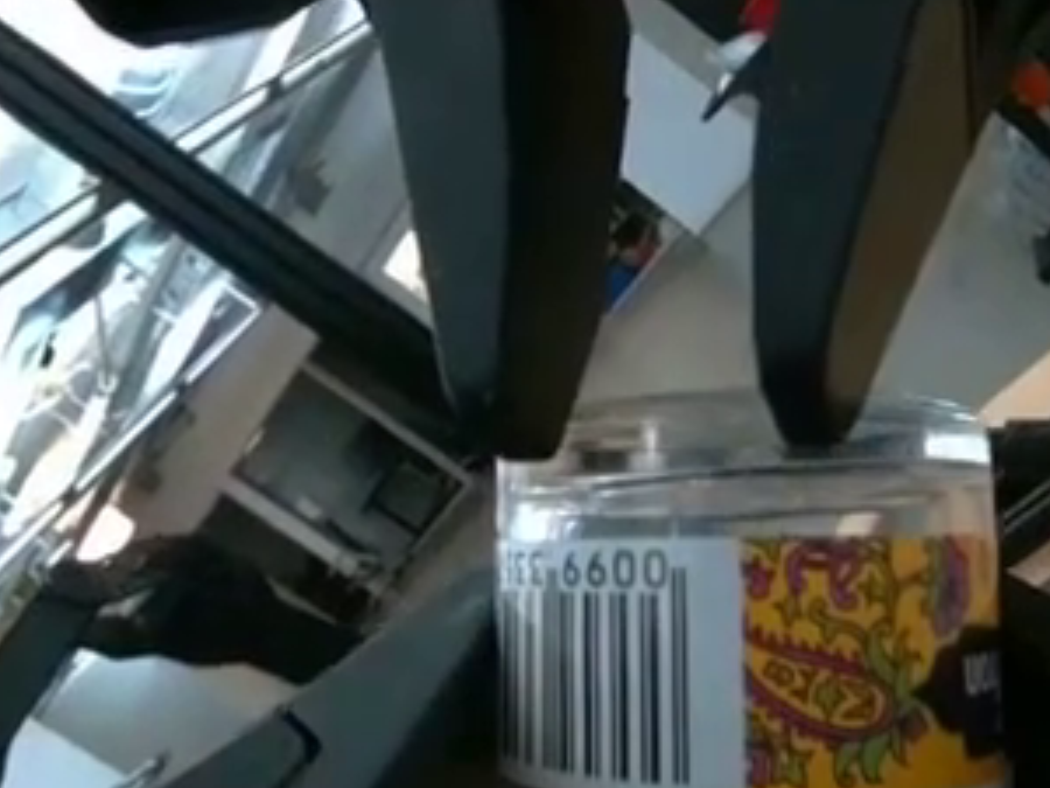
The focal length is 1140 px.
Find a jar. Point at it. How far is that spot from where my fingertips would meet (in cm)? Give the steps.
Where the fingertips would meet: pixel (728, 615), depth ≈ 10.9 cm
Jar: pixel (757, 775), depth ≈ 7.8 cm
Ahead = object depth - fingertip depth = 7.8 - 10.9 = -3.1 cm
Right of the fingertips ≈ -0.1 cm
Down from the fingertips ≈ 0.6 cm
Distance = √(ahead² + right² + down²) = √((-3.1)² + (-0.1)² + 0.6²) = 3.2 cm
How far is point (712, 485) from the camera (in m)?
0.083
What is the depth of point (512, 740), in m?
0.086
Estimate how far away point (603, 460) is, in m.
0.087
